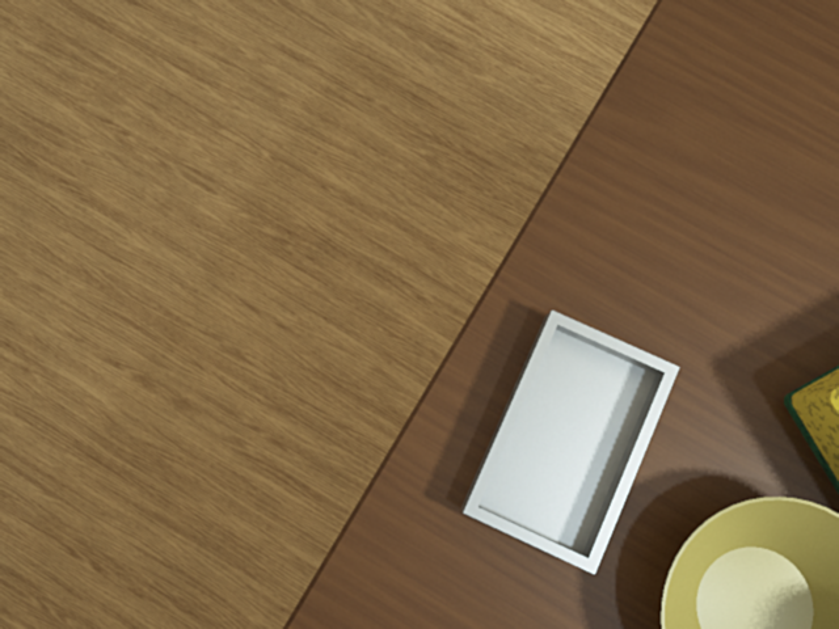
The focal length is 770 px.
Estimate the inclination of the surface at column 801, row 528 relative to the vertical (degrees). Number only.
40

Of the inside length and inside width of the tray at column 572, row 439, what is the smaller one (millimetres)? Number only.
48

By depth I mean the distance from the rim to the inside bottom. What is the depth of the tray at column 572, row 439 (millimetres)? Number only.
12

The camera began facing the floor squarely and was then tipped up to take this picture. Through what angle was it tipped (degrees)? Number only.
8

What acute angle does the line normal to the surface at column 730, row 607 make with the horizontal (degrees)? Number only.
90

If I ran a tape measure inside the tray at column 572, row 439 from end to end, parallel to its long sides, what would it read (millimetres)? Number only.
81

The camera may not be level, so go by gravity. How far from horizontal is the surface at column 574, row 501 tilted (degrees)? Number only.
0

